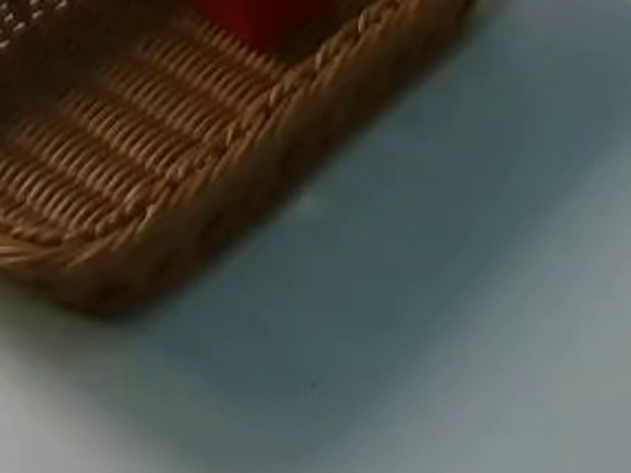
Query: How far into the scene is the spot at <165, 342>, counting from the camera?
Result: 20.3 inches.
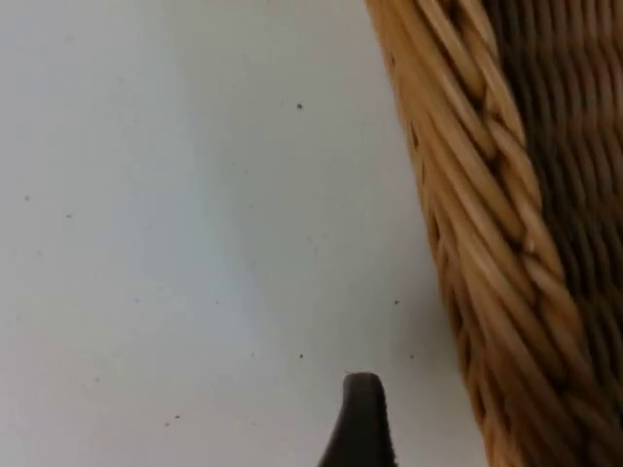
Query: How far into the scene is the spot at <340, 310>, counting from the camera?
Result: 6.3 inches.
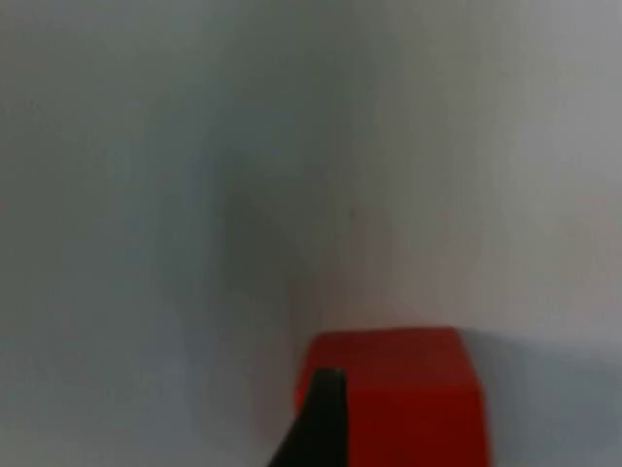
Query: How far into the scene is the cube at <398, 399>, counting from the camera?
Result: 6.2 inches.
